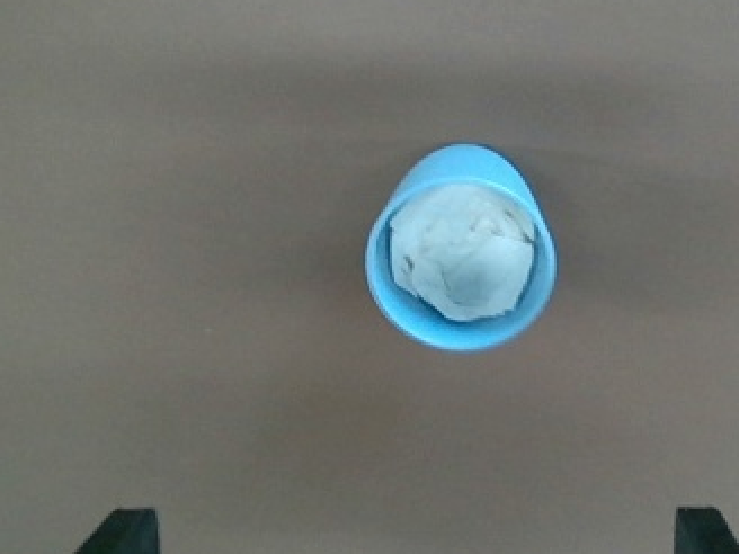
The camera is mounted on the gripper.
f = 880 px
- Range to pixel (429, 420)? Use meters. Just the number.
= 0.519
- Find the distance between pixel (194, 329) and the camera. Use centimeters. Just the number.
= 51.2
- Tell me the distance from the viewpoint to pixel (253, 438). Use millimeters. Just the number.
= 537
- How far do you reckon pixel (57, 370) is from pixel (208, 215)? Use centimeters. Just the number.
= 13.6
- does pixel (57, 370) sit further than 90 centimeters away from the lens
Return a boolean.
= false
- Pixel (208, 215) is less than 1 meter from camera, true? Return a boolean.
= true
